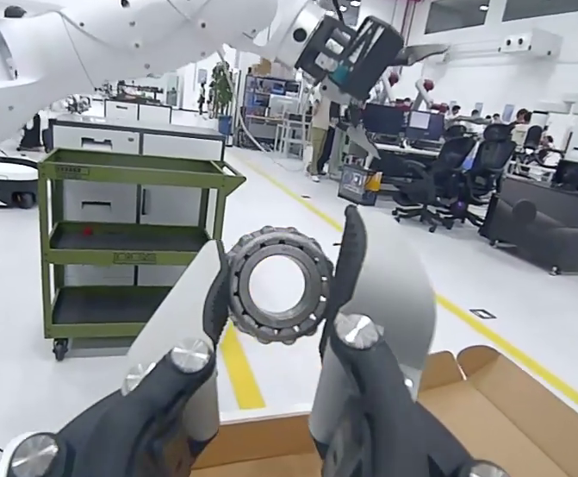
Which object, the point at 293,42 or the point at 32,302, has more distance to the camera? point at 32,302
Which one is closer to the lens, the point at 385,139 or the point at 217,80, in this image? point at 385,139
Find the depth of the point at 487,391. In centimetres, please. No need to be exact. 56
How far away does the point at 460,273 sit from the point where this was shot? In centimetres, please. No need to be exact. 306
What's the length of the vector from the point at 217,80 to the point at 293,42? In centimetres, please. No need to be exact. 618
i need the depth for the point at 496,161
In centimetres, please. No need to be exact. 403
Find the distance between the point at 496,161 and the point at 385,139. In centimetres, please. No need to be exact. 124
